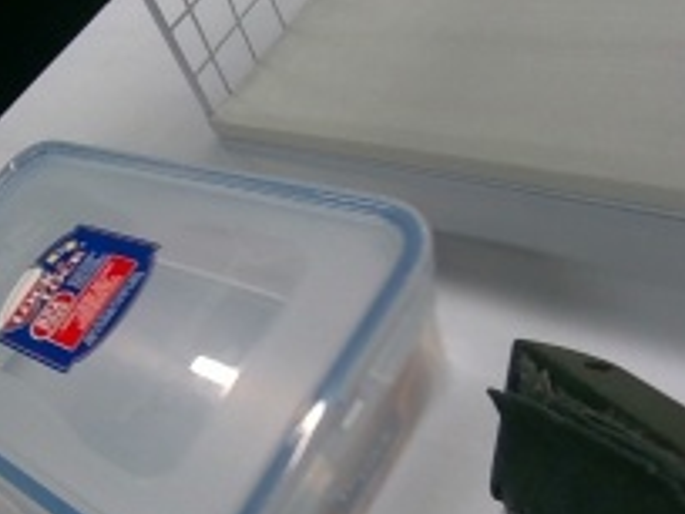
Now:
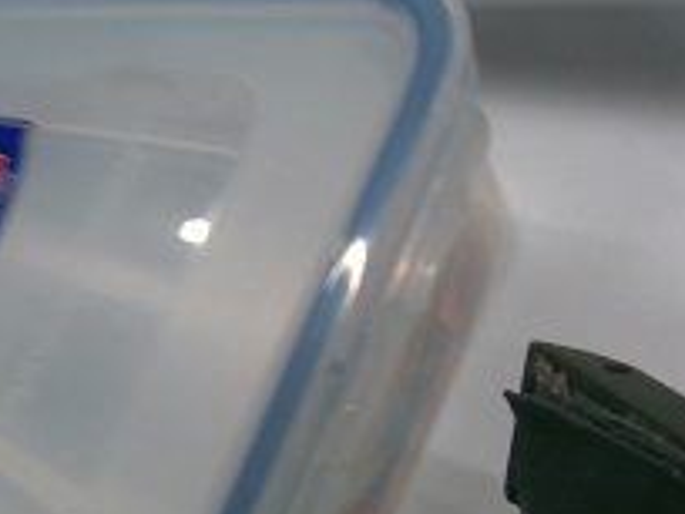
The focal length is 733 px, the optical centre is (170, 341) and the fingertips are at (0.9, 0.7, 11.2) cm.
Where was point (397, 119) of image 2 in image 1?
[386, 286]
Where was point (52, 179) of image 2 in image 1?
[164, 286]
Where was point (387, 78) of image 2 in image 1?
[383, 263]
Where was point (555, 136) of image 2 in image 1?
[481, 315]
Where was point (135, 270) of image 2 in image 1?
[211, 354]
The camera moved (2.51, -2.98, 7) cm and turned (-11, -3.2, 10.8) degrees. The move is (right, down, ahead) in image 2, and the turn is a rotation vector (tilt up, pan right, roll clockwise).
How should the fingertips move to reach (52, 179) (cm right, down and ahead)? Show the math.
Same point in image 1: (164, 286)
Lens distortion: small
Without the rotation = (164, 286) rotated by (11, 3.2, -10.8) degrees = (181, 140)
Parallax in x = 181 - 52 = 129 px
Pixels from centre = 181 - 170 = 11 px
Depth = (focal length * move right - pixels from centre * move ahead) / parallax = (733 * 2.51 - 11 * 7) / 129 = (1839.83 - 77) / 129 = 1762.83 / 129 = 13.7 cm
Right of the camera = (x - centre x) * depth / focal length = (52 - 170) * 13.7 / 733 = -2.2 cm
Down from the camera = (y - centre y) * depth / focal length = (179 - 341) * 13.7 / 733 = -3.0 cm
From the fingertips = (right, down, depth) - fingertips = (-2.2, -3.0, 13.7) - (0.9, 0.7, 11.2) = (-3.1, -3.7, 2.5) cm
Would closing now pinch that exact spot? no
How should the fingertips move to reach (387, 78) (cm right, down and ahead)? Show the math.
Same point in image 1: (383, 263)
Lens distortion: small
Without the rotation = (383, 263) rotated by (11, 3.2, -10.8) degrees = (406, 68)
Parallax in x = 406 - 387 = 19 px
Pixels from centre = 406 - 170 = 236 px
Depth = (focal length * move right - pixels from centre * move ahead) / parallax = (733 * 2.51 - 236 * 7) / 19 = (1839.83 - 1652) / 19 = 187.83 / 19 = 9.9 cm
Right of the camera = (x - centre x) * depth / focal length = (387 - 170) * 9.9 / 733 = 2.9 cm
Down from the camera = (y - centre y) * depth / focal length = (78 - 341) * 9.9 / 733 = -3.6 cm
From the fingertips = (right, down, depth) - fingertips = (2.9, -3.6, 9.9) - (0.9, 0.7, 11.2) = (2.0, -4.3, -1.3) cm
Would closing now pinch that exact spot? no
